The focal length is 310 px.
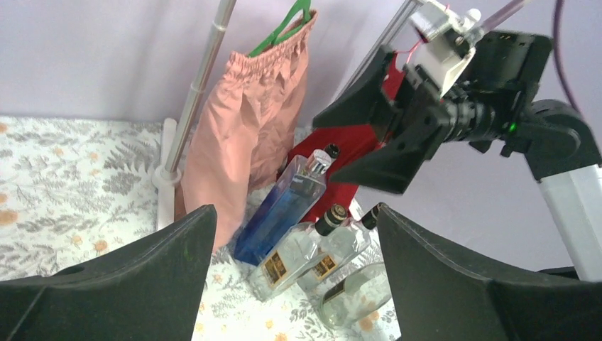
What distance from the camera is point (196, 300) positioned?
0.395 feet

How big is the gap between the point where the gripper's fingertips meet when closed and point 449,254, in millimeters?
77

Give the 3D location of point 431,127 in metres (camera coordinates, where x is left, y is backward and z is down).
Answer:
(-0.111, -0.262, -0.040)

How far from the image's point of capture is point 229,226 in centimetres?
56.3

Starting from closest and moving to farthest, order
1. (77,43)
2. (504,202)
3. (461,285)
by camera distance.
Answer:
1. (461,285)
2. (77,43)
3. (504,202)

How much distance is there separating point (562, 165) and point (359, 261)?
0.576m

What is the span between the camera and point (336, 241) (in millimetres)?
577

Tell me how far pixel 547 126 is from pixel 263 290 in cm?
51.4

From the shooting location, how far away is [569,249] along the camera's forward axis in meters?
0.353

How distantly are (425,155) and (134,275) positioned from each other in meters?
0.266

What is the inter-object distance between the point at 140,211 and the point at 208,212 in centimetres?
55.0

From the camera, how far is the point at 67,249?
0.501m

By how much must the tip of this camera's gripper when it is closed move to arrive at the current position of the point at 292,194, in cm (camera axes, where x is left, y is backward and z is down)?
(1.4, -35.2, 1.5)

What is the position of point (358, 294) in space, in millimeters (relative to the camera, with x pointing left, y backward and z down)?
(-107, -578, 229)

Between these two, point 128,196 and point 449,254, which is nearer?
point 449,254

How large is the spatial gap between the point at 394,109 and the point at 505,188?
0.574 metres

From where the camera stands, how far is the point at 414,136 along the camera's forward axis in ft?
0.906

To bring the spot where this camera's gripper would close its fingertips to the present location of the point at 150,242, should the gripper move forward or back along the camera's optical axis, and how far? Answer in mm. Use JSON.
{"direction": "back", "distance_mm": 53}

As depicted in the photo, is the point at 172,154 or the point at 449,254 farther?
the point at 172,154

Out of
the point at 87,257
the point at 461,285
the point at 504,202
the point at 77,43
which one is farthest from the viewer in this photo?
the point at 504,202

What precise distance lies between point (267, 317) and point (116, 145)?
492mm

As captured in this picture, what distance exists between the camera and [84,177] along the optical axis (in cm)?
59.1

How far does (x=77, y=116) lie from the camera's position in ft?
2.177

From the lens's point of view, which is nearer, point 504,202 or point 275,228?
point 275,228

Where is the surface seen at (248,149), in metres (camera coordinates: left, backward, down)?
(0.081, -0.464, -0.037)

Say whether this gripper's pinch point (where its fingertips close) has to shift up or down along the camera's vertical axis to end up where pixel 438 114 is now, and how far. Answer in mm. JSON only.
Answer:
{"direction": "up", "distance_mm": 70}

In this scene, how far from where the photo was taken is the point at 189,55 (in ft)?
2.227
